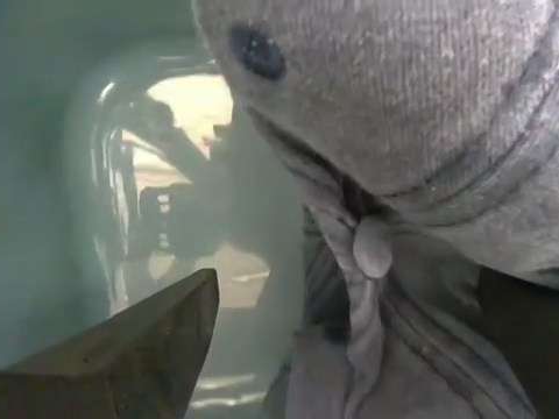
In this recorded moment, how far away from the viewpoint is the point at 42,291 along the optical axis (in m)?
0.160

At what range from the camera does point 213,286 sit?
105 mm

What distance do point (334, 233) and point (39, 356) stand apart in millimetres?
61

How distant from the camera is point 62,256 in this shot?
0.532ft

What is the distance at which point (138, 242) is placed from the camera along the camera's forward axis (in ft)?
0.541

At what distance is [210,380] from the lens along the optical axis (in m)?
0.176

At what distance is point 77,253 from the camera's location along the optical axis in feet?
0.537

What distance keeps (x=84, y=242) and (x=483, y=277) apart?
0.497 feet

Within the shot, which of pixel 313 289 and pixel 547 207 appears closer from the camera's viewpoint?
pixel 547 207

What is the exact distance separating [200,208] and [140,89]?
54 mm

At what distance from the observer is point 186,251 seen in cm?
16.7

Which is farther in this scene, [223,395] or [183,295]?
[223,395]

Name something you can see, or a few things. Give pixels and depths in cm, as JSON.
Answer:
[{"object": "grey knit hat", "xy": [459, 151], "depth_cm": 5.1}]

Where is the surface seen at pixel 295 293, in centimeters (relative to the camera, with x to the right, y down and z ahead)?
(0.8, 3.9, 17.2)

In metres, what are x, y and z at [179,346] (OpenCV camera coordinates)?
(-0.022, 0.030, 0.084)

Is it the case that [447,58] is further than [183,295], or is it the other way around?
[183,295]

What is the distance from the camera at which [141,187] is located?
16.2cm

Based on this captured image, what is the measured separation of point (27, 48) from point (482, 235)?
0.160 metres
